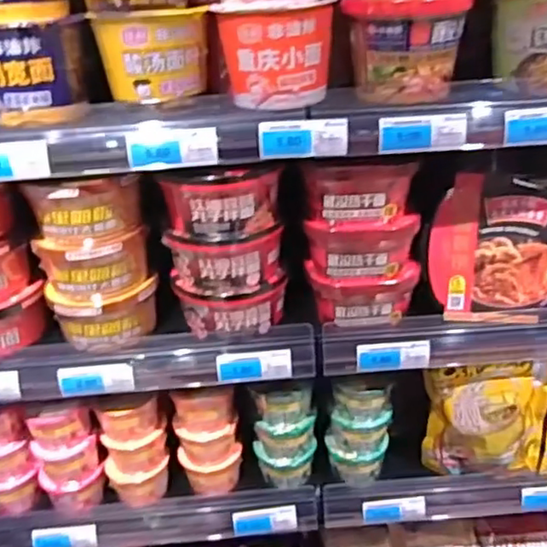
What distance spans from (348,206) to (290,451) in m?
0.416

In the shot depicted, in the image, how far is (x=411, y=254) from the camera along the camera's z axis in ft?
2.708

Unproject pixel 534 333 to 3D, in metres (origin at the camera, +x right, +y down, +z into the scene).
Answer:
(0.363, 0.083, 0.863)

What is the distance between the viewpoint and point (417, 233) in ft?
2.654

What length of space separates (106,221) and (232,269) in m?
0.164

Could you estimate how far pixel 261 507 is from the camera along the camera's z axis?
1008mm

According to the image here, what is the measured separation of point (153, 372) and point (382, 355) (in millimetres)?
310

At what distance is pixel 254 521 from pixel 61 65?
722 mm

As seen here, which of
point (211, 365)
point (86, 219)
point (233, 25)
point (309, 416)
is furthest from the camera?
point (309, 416)

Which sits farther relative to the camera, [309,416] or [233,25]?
[309,416]

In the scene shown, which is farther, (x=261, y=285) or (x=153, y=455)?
(x=153, y=455)

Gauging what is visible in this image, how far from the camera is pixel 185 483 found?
1013mm

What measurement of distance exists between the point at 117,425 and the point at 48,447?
0.109 m

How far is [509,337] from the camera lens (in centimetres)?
86.8

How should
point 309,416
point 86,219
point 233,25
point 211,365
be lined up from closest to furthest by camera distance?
point 233,25
point 86,219
point 211,365
point 309,416

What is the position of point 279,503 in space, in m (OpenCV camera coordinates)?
(0.009, 0.368, 0.995)

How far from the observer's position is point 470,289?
83.8 cm

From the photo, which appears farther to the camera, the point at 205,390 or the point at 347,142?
the point at 205,390

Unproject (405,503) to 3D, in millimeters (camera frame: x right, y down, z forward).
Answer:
(211, 367, 991)

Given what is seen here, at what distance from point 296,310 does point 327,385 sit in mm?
151

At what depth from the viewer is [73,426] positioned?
2.987 feet

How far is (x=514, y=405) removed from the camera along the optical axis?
90.7 centimetres

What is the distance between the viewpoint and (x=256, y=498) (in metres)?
1.013
